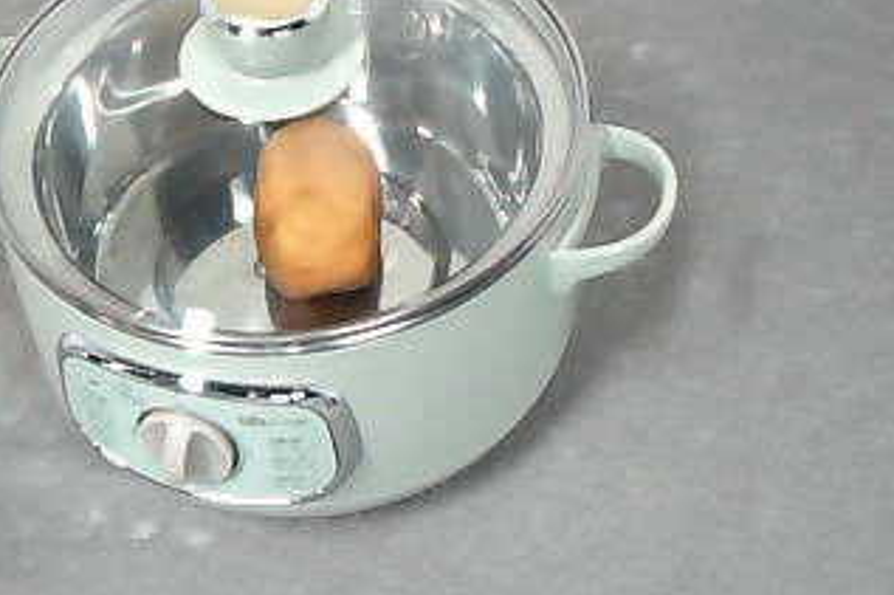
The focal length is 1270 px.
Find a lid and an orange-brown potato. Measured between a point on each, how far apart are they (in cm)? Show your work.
Lid: at (136, 102), depth: about 57.1 cm
Orange-brown potato: at (317, 195), depth: about 51.7 cm
Gap in the image plane: about 9.5 cm
Depth gap = 57.1 - 51.7 = 5.4 cm
Straight-line distance = sqrt(gap in the image plane^2 + depth gap^2) = sqrt(9.5^2 + 5.4^2) = 10.9 cm
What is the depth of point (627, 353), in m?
0.583
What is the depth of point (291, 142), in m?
0.515
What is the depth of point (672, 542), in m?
0.531
